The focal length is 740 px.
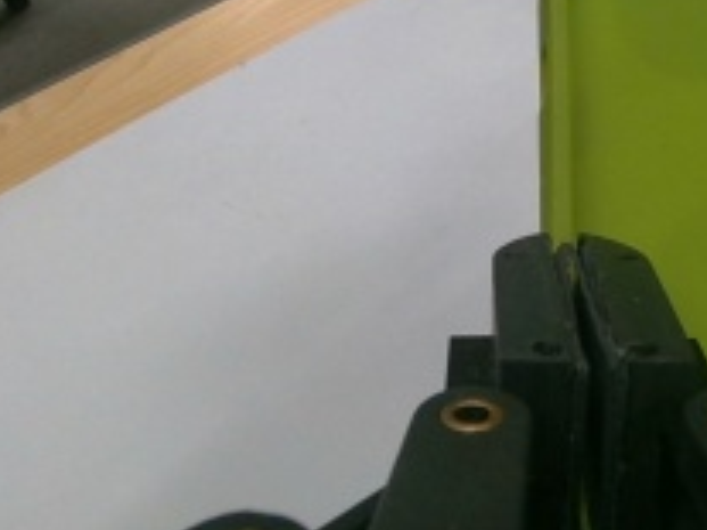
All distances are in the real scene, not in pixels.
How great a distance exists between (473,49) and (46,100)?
0.772 ft

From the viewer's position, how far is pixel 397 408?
0.803 ft

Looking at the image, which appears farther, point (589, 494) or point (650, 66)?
point (650, 66)

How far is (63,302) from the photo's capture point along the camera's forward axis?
1.006 feet

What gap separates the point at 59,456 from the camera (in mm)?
262

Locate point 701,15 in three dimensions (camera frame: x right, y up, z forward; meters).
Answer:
(0.061, 0.044, 0.122)

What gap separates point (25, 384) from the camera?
11.22 inches

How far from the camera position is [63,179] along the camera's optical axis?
0.354m

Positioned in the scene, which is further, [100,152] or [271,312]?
[100,152]

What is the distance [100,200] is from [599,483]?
299mm

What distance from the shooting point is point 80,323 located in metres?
0.298

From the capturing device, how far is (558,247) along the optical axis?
9.2 cm

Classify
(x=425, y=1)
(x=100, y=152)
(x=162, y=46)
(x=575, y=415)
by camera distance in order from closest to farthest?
(x=575, y=415) < (x=100, y=152) < (x=425, y=1) < (x=162, y=46)

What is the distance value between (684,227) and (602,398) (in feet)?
0.127

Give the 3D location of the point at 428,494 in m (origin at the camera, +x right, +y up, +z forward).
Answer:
(0.006, -0.019, 0.061)

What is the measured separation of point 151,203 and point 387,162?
0.330 feet

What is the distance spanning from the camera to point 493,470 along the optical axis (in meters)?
0.062

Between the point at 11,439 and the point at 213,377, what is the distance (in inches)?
2.66

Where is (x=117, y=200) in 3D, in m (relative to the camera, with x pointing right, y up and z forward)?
(-0.097, 0.028, 0.338)

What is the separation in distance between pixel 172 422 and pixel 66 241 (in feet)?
0.352

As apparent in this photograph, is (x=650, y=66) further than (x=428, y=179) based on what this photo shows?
No

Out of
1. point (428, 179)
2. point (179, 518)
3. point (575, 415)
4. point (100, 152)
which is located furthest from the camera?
point (100, 152)

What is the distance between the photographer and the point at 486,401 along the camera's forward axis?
7.2 centimetres
